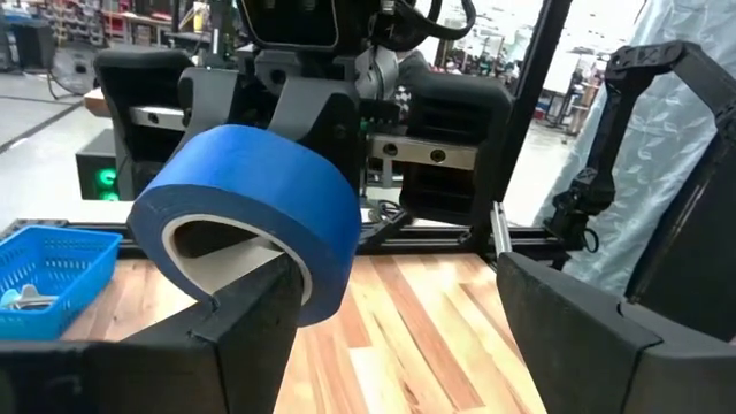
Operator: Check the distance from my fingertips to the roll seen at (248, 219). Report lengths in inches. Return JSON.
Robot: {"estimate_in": 1.9}
